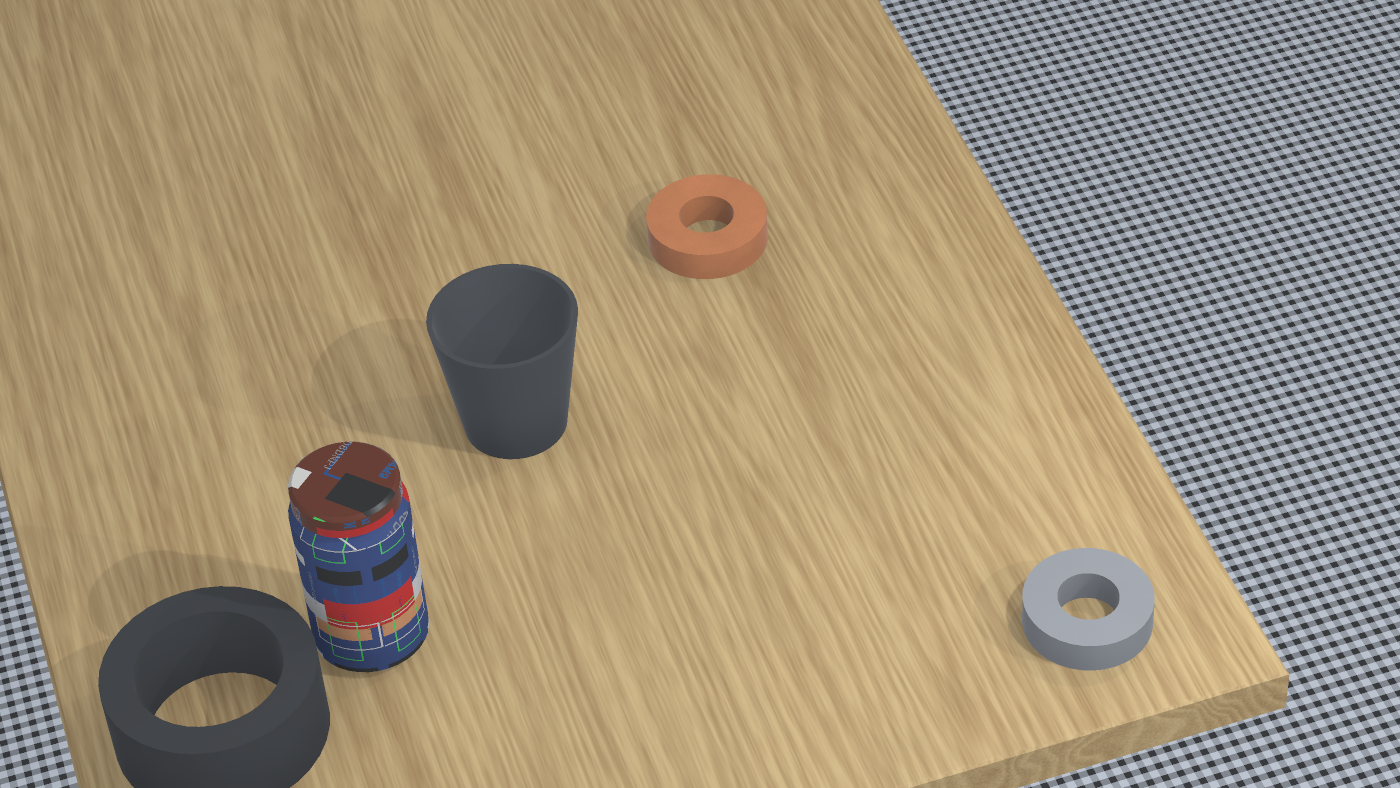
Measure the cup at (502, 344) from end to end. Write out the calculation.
Physical span ≈ 10.6 cm
Endpoints: (502, 264), (502, 458)
Apparent span = 458 − 264 = 194 px
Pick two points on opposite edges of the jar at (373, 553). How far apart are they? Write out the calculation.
Physical span ≈ 6.0 cm
Endpoints: (299, 568), (416, 545)
Apparent span = √((416 − 299)² + (568 − 545)²) = 119 px
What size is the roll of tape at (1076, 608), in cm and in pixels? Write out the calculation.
Physical span ≈ 6.7 cm
Endpoints: (1022, 605), (1153, 613)
Apparent span = √((1153 − 1022)² + (613 − 605)²) = 131 px
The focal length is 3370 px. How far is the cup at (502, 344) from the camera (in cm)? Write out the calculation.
Depth = focal length × physical span / apparent span = 3370 × 10.6 / 194 = 184.1 cm
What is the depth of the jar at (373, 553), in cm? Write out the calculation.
Depth = focal length × physical span / apparent span = 3370 × 6.0 / 119 = 169.9 cm
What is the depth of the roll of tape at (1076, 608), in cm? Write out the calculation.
Depth = focal length × physical span / apparent span = 3370 × 6.7 / 131 = 172.4 cm
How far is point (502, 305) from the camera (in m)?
1.854
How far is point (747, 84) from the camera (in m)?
2.068
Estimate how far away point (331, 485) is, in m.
1.678
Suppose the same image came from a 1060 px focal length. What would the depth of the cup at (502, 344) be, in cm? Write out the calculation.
Depth = focal length × physical span / apparent span = 1060 × 10.6 / 194 = 57.9 cm
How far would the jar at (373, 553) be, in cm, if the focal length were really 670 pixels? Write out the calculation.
Depth = focal length × physical span / apparent span = 670 × 6.0 / 119 = 33.8 cm
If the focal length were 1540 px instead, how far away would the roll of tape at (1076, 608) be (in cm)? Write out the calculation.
Depth = focal length × physical span / apparent span = 1540 × 6.7 / 131 = 78.8 cm
